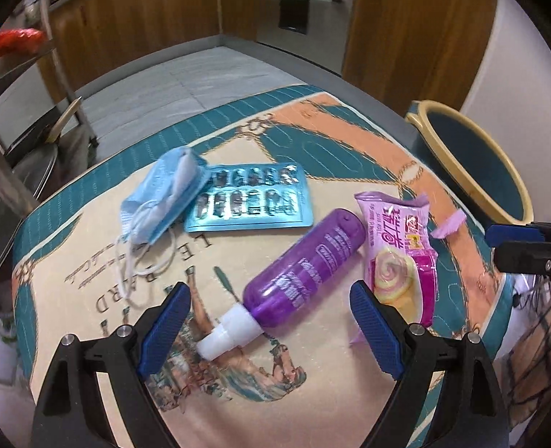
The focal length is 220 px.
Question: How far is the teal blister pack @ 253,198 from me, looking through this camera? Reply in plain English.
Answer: I'd estimate 16.9cm.

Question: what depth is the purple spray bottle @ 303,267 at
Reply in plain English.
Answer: Roughly 12.0cm.

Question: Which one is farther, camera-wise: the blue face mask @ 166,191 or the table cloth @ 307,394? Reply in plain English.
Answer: Farther: the blue face mask

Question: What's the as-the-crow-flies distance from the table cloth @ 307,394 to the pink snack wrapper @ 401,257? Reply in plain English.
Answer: ~9.9cm

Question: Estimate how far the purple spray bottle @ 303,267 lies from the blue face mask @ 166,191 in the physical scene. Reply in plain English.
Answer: Roughly 10.8cm in a straight line.

